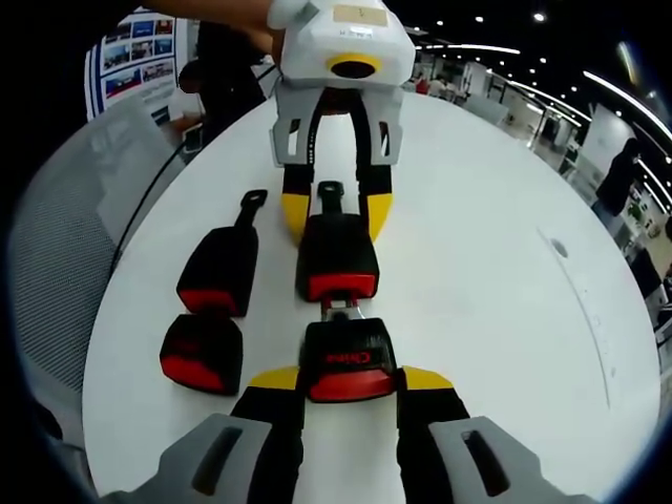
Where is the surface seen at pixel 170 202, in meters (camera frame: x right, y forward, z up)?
(-0.241, 0.234, 0.081)

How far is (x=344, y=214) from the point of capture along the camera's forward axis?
0.602 feet

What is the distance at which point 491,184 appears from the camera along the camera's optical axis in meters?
0.312

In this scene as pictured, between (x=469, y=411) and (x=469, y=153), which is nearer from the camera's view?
(x=469, y=411)

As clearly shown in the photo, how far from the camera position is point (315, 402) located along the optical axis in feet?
0.375

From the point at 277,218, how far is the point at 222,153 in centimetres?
24.2

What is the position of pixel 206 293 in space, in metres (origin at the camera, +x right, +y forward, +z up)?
(-0.088, 0.123, -0.021)

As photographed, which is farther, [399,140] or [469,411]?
[399,140]

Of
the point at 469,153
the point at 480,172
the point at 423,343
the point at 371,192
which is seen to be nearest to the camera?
the point at 423,343

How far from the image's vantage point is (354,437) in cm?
10.1

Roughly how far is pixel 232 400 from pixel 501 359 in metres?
0.197

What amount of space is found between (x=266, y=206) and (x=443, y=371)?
225mm

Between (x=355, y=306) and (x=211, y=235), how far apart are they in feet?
0.413

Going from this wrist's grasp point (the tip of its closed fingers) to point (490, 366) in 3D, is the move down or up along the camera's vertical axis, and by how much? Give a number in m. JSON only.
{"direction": "down", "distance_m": 0.019}

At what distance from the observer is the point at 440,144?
1.317ft

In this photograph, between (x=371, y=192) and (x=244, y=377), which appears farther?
(x=371, y=192)

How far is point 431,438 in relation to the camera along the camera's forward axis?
4.7 centimetres

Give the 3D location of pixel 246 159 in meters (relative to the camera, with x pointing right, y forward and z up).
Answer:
(-0.155, 0.306, 0.162)

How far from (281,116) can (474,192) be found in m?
0.284

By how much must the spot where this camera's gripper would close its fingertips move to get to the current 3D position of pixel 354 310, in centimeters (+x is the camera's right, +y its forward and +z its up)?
(0.3, 2.1, 2.8)

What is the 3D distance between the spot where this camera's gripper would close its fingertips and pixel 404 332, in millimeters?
46

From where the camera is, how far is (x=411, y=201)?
0.813ft

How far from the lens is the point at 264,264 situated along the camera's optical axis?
0.178 m

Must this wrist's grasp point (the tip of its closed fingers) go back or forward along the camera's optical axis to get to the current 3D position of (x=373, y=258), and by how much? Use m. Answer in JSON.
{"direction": "forward", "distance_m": 0.025}

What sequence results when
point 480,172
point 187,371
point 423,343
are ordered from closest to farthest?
point 187,371, point 423,343, point 480,172

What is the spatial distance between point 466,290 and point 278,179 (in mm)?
248

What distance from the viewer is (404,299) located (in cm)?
16.4
